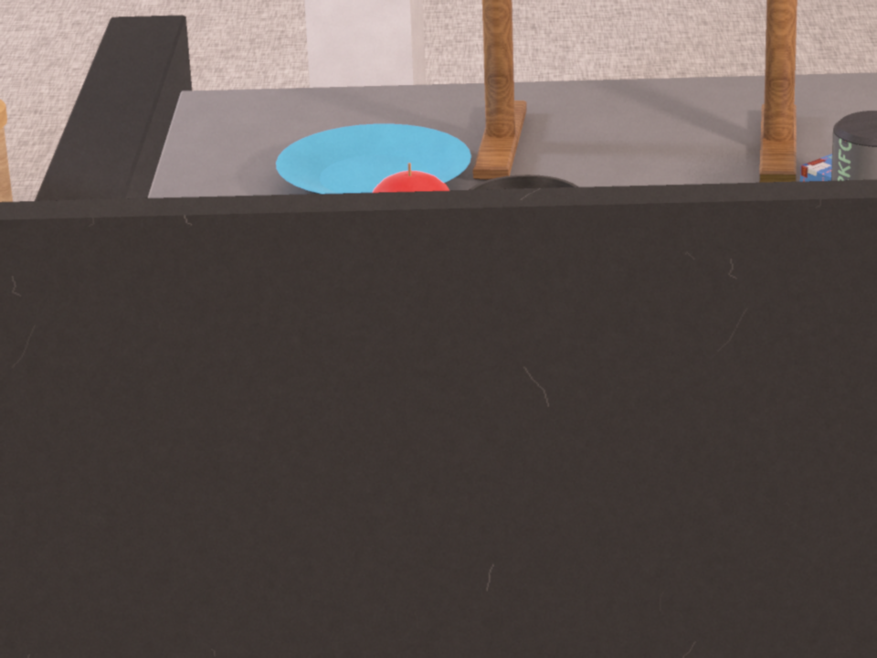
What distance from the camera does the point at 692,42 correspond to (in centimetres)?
429.7

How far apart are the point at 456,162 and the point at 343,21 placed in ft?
3.312

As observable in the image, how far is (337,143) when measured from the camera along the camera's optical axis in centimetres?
216.4

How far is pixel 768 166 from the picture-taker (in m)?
2.080

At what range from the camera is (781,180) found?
81.59 inches

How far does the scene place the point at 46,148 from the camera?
3956 mm

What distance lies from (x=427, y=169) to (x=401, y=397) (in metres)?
1.033

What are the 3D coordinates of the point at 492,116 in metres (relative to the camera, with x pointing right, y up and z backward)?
(0.047, 0.182, -2.153)

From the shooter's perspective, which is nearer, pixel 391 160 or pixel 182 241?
pixel 182 241

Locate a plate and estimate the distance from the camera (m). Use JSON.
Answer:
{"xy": [369, 157], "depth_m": 2.154}

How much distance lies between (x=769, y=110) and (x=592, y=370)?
106.4 cm

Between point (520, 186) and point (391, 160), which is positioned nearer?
point (520, 186)

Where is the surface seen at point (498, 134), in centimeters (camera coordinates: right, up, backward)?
(5.1, 16.7, -215.9)

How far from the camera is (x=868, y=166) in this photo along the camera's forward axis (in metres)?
1.840

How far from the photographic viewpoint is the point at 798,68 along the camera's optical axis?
13.665 ft

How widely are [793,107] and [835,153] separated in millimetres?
269

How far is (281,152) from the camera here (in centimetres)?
213.3

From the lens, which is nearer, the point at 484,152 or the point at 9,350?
the point at 9,350
